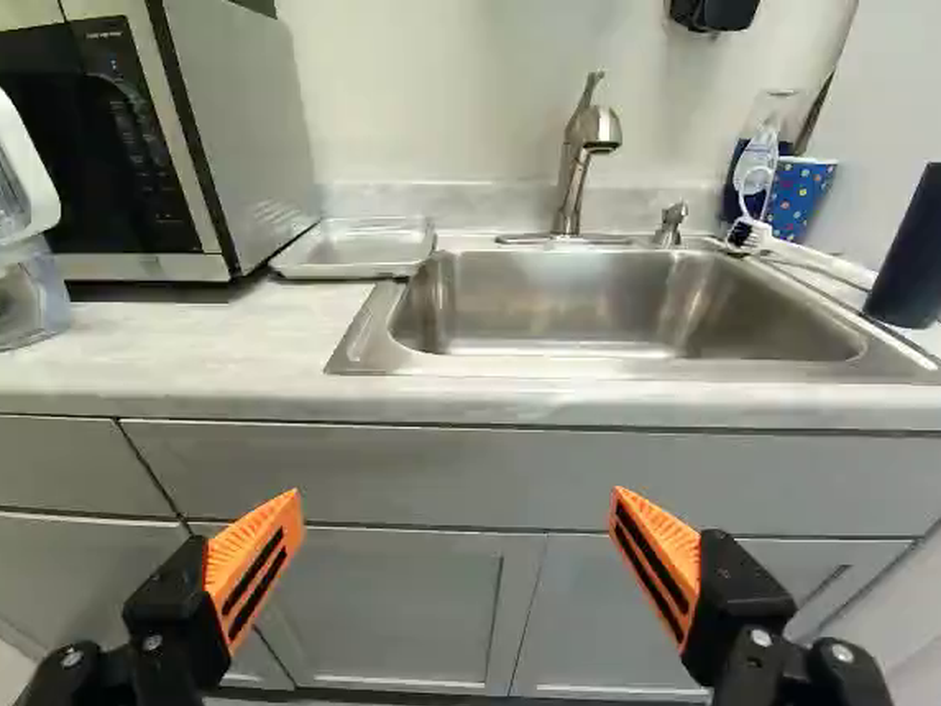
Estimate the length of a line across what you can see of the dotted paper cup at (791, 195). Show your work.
Actual span ≈ 7.5 cm
Endpoints: (772, 191), (820, 203)
Apparent span = √((820 − 772)² + (203 − 191)²) = 49 px
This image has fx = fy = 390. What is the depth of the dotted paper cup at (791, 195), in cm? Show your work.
Depth = focal length × actual span / apparent span = 390 × 7.5 / 49 = 59.7 cm
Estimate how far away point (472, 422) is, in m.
0.37
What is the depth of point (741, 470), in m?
0.38
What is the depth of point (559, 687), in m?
0.73
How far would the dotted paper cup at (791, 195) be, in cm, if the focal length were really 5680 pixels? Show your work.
Depth = focal length × actual span / apparent span = 5680 × 7.5 / 49 = 869.4 cm
